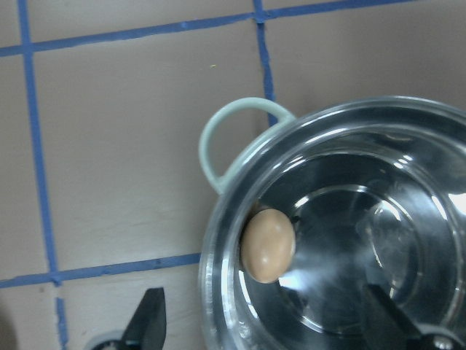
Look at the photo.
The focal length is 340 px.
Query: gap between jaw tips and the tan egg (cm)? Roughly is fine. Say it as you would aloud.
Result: Twelve centimetres
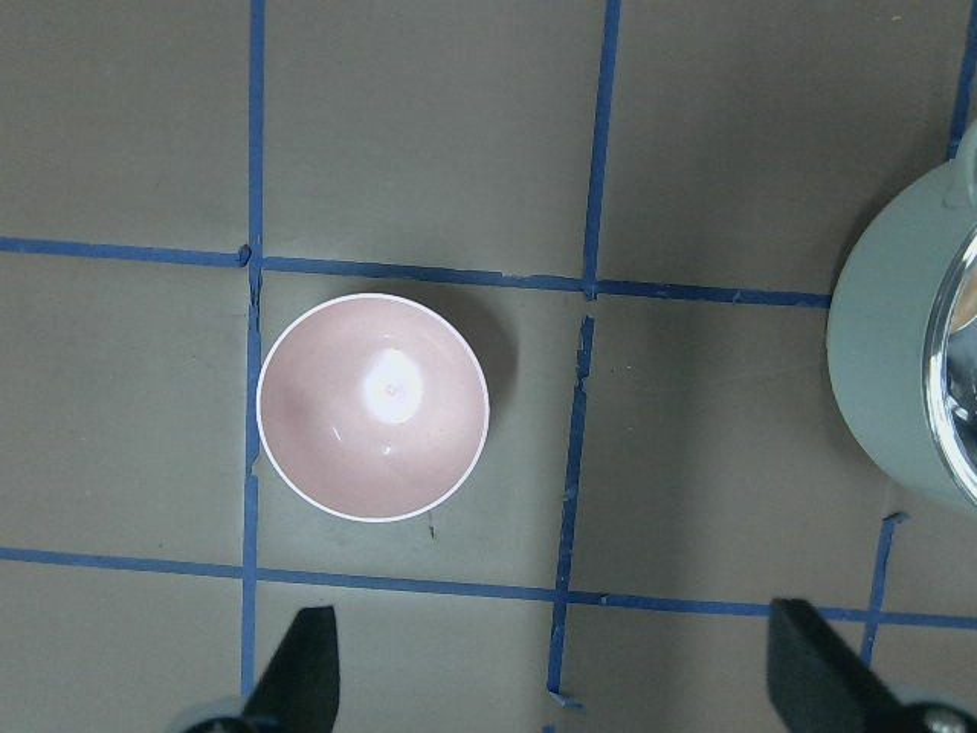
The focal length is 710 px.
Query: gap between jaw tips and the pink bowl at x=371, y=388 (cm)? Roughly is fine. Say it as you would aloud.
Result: Thirty-seven centimetres
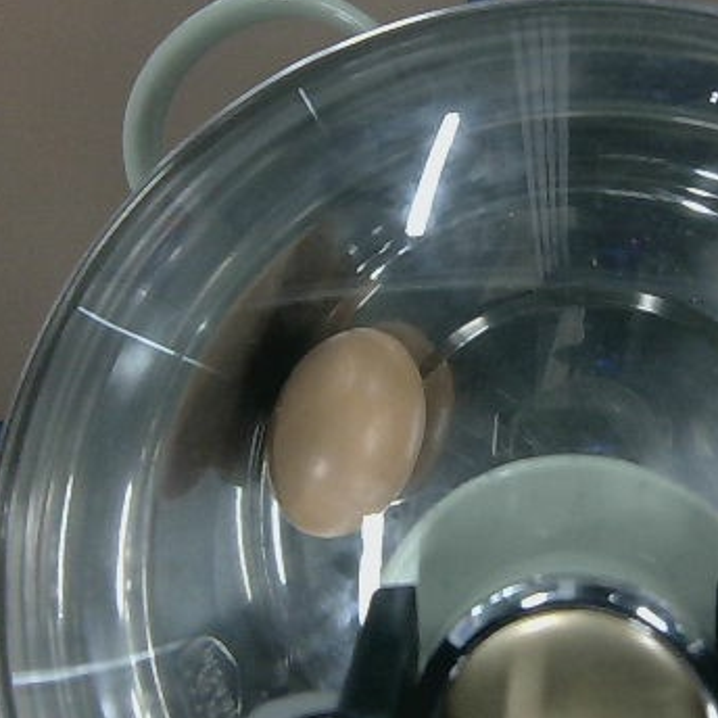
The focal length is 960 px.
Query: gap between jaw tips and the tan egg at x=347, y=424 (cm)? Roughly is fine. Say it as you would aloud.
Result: Eleven centimetres
